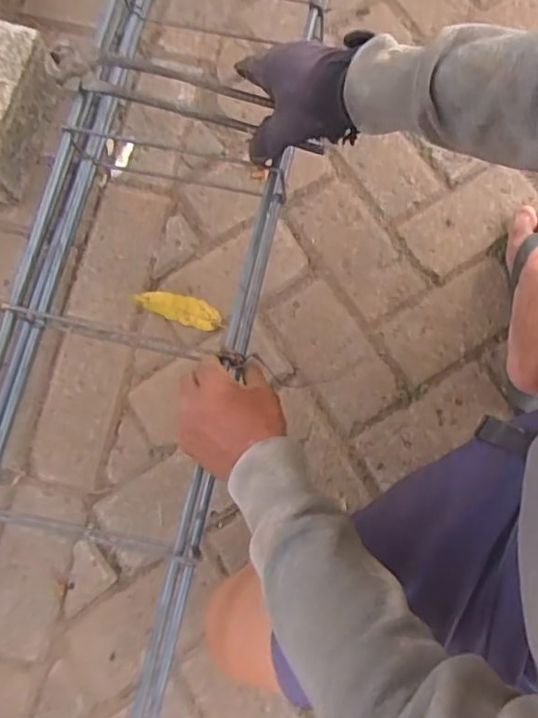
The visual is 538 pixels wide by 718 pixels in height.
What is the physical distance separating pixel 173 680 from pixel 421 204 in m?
0.664

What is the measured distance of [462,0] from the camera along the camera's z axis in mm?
823

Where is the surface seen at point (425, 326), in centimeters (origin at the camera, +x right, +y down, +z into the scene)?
(20.6, -4.3, 75.6)

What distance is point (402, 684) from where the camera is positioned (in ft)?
1.092

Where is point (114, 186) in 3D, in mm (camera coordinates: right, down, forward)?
(-206, -232, 803)

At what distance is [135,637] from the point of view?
28.49 inches

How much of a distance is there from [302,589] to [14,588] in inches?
18.84

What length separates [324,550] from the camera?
0.414 metres

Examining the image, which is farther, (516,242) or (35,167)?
(35,167)

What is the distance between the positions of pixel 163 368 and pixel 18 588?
1.020 feet

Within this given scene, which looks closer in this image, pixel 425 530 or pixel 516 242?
pixel 425 530

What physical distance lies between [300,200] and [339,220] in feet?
0.196

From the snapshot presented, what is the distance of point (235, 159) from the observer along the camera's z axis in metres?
0.805

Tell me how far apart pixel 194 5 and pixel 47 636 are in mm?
845

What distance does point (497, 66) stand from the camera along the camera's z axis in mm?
377

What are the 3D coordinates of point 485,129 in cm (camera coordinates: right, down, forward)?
(15.4, -16.3, 40.2)

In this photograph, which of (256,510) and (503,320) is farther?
(503,320)

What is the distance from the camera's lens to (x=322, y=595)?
0.395 m

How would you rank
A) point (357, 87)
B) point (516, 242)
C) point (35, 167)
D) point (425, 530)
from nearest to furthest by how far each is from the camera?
point (357, 87) → point (425, 530) → point (516, 242) → point (35, 167)

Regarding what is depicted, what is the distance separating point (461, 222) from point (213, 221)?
330mm

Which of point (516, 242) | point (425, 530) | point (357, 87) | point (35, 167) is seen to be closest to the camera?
point (357, 87)

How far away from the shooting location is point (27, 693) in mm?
719

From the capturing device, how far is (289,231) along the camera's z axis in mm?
780
